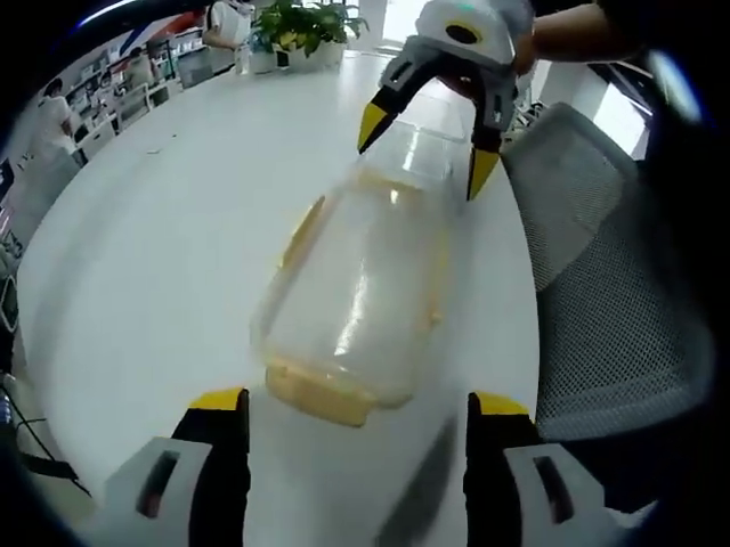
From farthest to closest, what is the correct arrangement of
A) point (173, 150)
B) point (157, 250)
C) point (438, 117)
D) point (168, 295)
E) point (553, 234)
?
1. point (438, 117)
2. point (173, 150)
3. point (553, 234)
4. point (157, 250)
5. point (168, 295)

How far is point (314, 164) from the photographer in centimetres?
24.3

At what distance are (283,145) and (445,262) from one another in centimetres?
24.6

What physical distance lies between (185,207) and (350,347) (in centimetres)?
22.4

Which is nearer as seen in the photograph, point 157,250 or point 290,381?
point 290,381

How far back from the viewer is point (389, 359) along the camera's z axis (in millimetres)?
146

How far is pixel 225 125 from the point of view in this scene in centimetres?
30.7

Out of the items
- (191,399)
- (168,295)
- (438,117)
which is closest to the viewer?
(191,399)

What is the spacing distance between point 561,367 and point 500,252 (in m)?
0.123

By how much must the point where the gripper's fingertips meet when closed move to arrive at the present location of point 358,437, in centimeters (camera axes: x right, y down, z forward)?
(0.1, 3.9, -0.4)

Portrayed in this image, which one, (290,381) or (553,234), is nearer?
(290,381)

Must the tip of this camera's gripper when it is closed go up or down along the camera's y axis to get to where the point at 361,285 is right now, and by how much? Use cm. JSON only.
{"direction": "up", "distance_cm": 4.8}

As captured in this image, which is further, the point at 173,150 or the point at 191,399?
the point at 173,150

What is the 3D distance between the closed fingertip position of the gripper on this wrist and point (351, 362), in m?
0.019

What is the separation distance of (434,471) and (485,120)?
255mm

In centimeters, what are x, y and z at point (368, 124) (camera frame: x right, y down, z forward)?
(0.6, -13.7, 17.9)

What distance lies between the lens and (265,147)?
0.261m

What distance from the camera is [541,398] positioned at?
14.1 cm

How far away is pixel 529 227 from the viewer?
26.5 cm

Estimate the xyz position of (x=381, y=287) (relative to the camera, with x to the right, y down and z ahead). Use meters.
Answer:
(0.014, 0.004, 0.171)

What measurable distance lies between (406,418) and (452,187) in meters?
0.236

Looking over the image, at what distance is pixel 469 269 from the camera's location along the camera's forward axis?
188 mm

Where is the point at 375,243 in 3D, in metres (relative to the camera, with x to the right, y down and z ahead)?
(0.011, -0.031, 0.191)

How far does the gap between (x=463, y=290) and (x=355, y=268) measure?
3.37 inches

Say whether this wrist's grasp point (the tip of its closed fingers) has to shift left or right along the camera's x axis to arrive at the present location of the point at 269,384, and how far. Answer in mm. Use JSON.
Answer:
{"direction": "left", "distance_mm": 50}

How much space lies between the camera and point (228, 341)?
0.140 metres

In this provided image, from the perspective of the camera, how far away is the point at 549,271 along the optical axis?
0.211 metres
